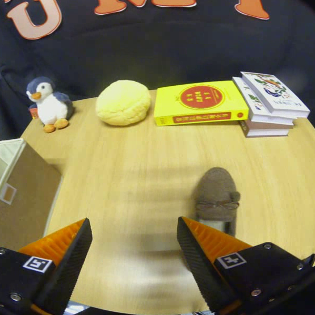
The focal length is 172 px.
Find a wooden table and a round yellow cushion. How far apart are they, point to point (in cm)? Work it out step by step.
Wooden table: at (128, 177), depth ≈ 40.6 cm
Round yellow cushion: at (123, 102), depth ≈ 45.5 cm
Difference across the image ≈ 22.4 cm
Depth difference = 45.5 - 40.6 = 4.9 cm
Distance = √(difference across the image² + depth difference²) = √(22.4² + 4.9²) = 22.9 cm
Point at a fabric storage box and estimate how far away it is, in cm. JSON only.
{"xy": [4, 195], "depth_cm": 24.7}
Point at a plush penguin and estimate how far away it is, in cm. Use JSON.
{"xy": [49, 104], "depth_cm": 53.8}
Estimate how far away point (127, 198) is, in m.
0.37
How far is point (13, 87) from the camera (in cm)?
76.0
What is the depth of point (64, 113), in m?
0.58
